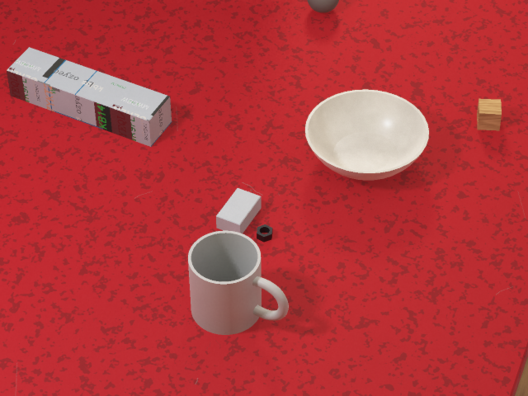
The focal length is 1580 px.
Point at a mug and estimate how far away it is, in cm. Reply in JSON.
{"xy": [233, 297], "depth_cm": 152.7}
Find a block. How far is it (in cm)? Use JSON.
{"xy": [488, 115], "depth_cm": 175.7}
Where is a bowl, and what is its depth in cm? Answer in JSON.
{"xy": [366, 134], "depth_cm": 176.4}
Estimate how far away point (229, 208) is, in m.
1.66
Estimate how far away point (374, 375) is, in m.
1.53
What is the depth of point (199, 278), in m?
1.52
